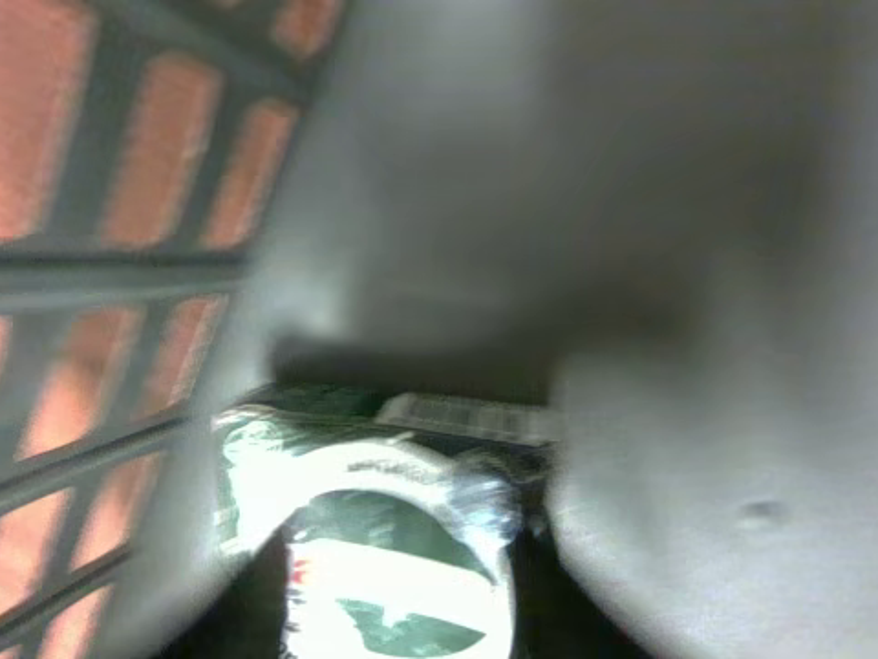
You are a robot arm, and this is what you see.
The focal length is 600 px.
**What is the current distance between the fingertips and the barcode near [496, 421]? Tell me briefly.**
Straight-line range from the fingertips to the barcode near [496, 421]: 3.2 cm.

